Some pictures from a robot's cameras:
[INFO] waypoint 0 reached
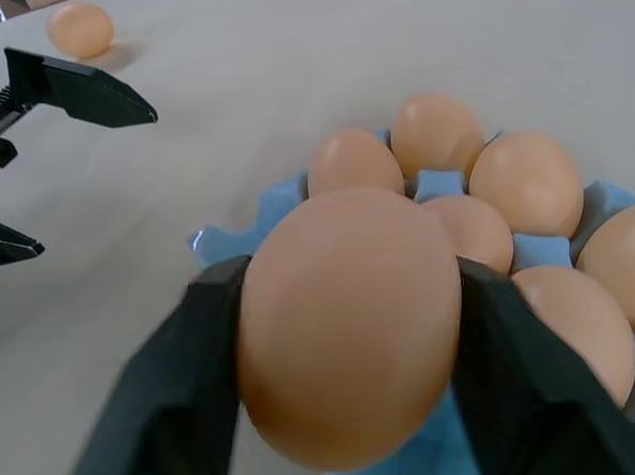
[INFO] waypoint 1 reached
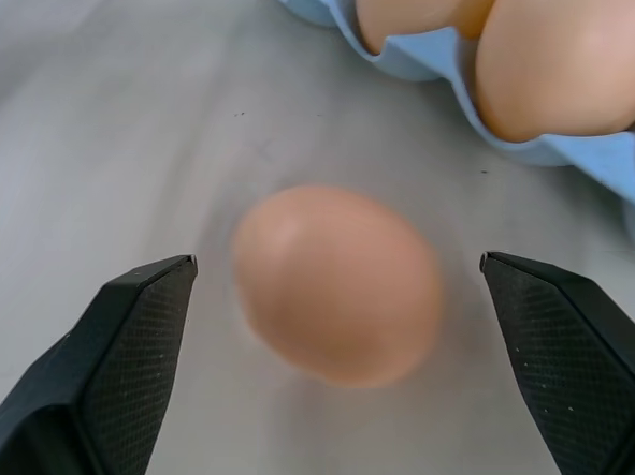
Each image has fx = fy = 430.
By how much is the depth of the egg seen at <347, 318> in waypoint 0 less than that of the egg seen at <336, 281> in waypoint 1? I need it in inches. 0.8 inches
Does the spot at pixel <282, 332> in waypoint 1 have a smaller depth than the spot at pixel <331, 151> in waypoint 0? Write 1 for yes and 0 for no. 1
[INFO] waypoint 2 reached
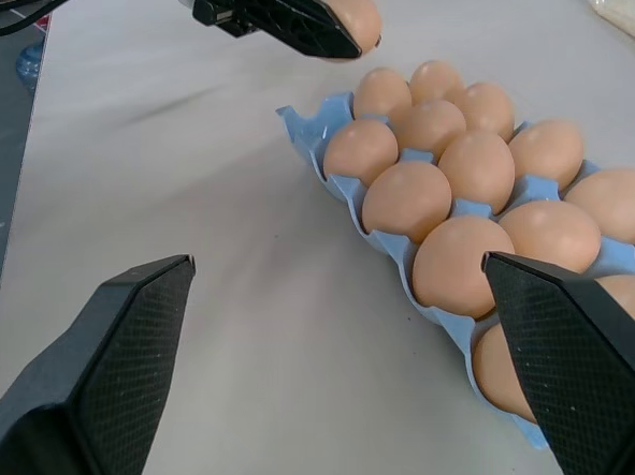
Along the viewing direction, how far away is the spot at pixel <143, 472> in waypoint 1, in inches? about 2.8 inches
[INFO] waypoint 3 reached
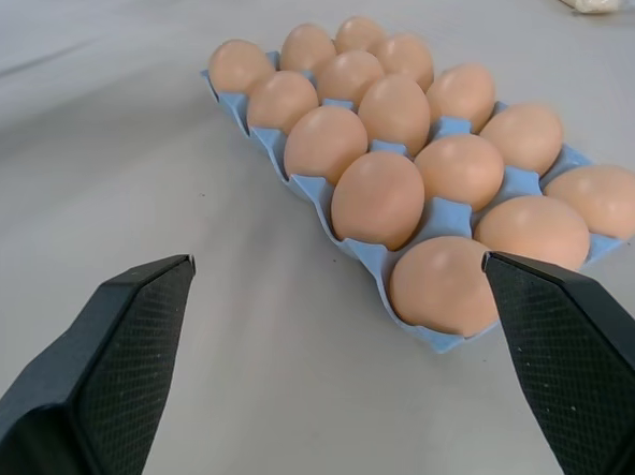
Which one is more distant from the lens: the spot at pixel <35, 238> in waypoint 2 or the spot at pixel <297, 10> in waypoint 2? the spot at pixel <35, 238> in waypoint 2
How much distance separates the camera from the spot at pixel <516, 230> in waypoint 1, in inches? about 4.5 inches
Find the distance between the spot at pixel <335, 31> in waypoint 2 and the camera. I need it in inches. about 8.1 inches
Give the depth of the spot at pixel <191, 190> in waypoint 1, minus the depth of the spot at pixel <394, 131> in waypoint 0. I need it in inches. -2.4 inches
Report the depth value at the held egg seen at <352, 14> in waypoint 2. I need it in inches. about 8.3 inches
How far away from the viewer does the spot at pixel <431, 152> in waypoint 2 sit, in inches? about 9.2 inches
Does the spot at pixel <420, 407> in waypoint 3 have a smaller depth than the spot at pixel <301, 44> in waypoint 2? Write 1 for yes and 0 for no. 1
